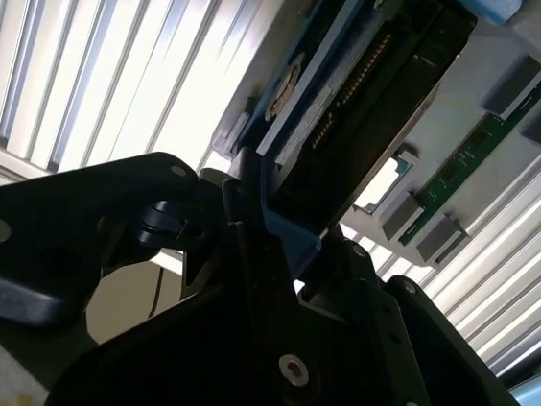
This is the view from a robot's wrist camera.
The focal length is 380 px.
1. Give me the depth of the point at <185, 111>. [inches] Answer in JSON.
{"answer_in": 10.6}
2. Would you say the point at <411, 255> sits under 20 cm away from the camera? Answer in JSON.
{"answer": false}
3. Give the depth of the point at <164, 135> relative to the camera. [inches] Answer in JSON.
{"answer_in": 10.9}
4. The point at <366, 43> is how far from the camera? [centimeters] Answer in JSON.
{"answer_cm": 11.0}
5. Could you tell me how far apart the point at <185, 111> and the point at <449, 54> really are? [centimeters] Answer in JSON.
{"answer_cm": 20.0}
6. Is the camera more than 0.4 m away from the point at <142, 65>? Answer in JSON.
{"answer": false}
